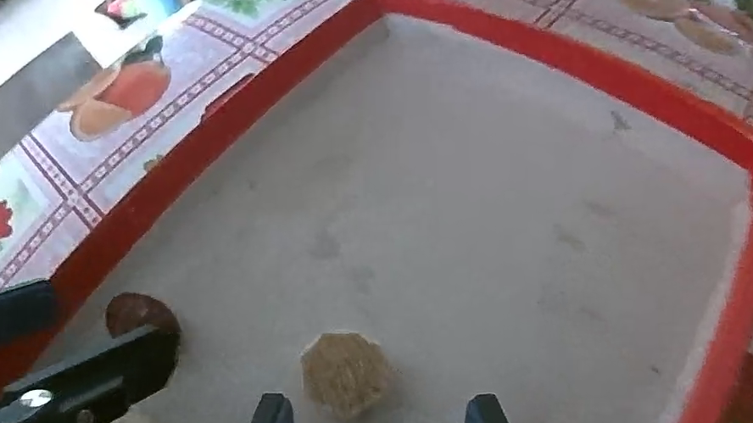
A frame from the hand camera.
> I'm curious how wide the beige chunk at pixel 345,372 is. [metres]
0.024 metres.
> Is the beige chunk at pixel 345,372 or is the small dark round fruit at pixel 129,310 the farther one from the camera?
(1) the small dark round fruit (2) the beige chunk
1
